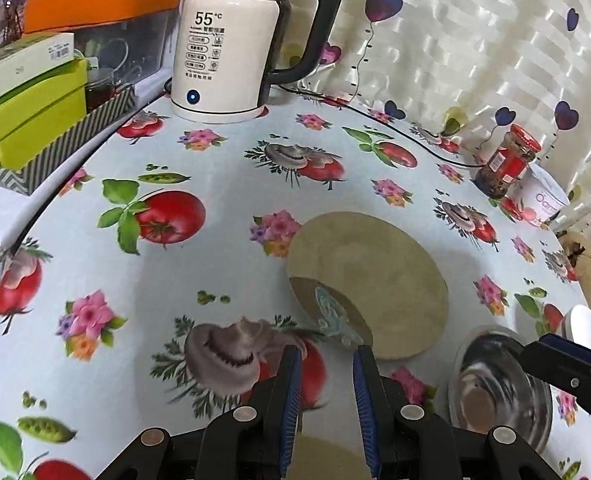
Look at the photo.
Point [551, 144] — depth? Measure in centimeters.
Somewhere near 47.3 centimeters.
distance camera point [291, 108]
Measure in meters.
I'd estimate 0.470 meters.
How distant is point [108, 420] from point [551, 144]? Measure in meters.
0.825 meters or so.
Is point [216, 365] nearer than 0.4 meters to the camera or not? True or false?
true
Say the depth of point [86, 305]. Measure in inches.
The camera is 7.5 inches from point [86, 305].
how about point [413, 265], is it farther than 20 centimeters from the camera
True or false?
true
